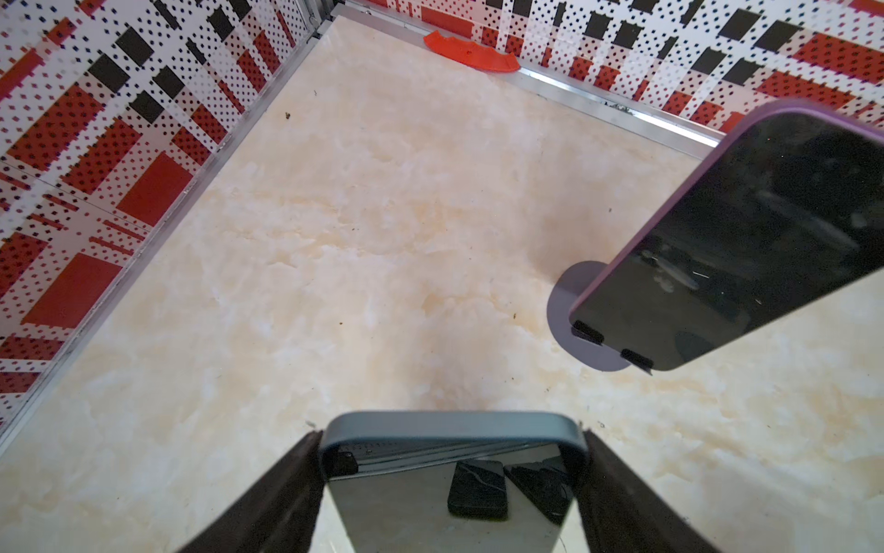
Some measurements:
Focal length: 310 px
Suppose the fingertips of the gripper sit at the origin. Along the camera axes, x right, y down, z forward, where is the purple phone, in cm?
(12.5, -6.6, 2.8)
